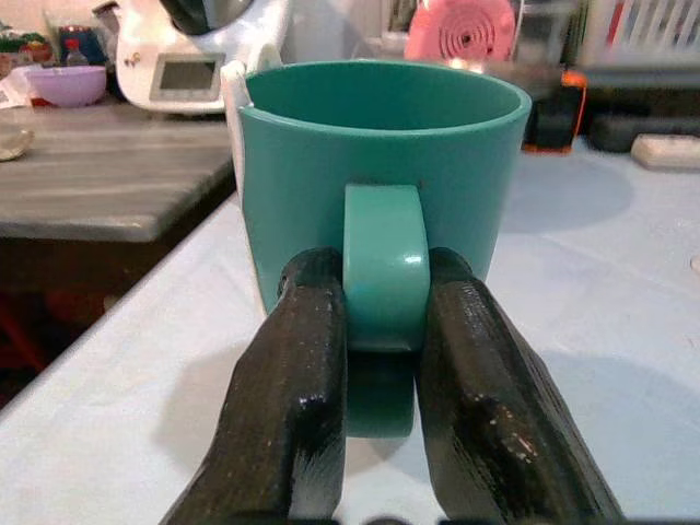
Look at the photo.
Relative to the camera, the spot at 166,479 is deeper than the spot at 296,264 by seven centimetres.
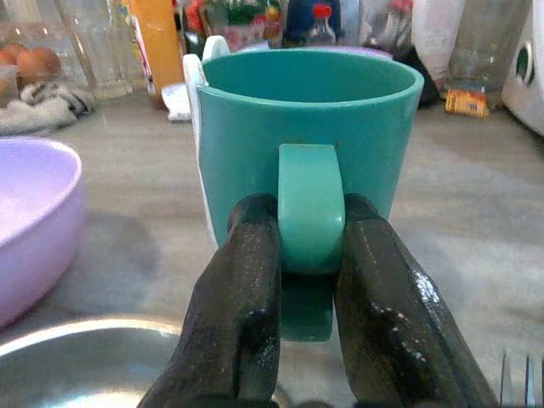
Relative to the camera, the spot at 74,156 is deeper than the spot at 372,117 by nine centimetres.
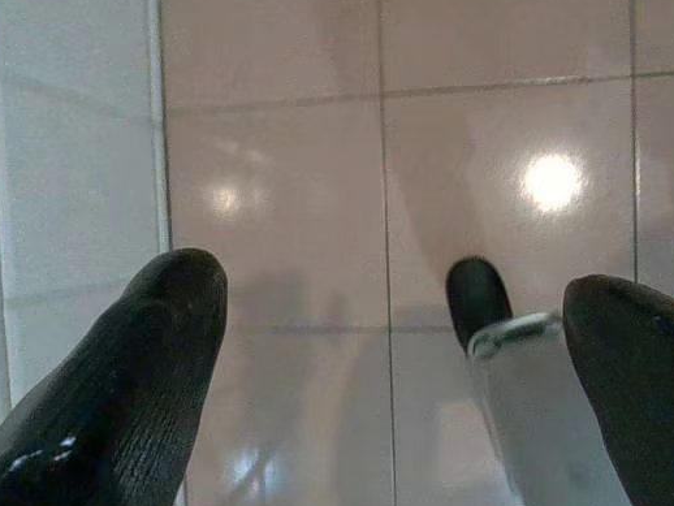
Relative to the camera, the spot at 407,295 is deeper than the spot at 185,367 by fifty-six centimetres.
